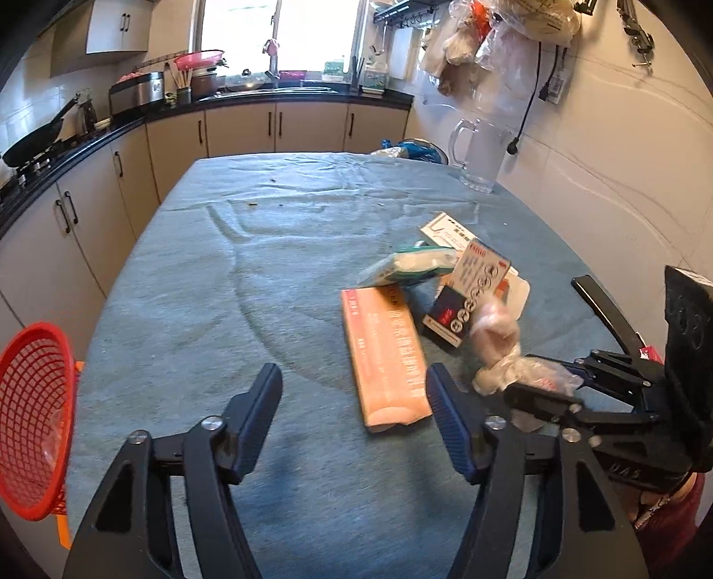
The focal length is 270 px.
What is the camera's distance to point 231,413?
0.264 ft

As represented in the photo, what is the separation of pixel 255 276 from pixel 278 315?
0.171ft

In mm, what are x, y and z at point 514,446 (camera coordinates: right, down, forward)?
(48, 44, 62)

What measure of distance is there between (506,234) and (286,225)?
329 mm

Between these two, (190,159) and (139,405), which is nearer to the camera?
(139,405)

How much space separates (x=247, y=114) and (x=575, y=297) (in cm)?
147.5

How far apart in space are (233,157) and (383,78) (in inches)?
59.15

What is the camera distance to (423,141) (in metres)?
0.882

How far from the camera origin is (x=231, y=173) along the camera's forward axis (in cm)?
40.3

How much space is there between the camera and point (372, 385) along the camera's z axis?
15.6cm

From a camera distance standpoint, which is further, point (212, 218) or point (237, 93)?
point (237, 93)

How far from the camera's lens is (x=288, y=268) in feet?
0.826

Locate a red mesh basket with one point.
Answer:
[34,419]

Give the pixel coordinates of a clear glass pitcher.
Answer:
(479, 156)

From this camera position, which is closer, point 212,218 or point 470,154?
point 212,218

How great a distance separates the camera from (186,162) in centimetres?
115.0

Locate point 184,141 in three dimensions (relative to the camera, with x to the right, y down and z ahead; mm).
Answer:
(-892, -816, 1059)

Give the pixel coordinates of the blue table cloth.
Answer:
(268, 276)

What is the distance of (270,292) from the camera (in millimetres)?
227

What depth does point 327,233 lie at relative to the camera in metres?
0.303
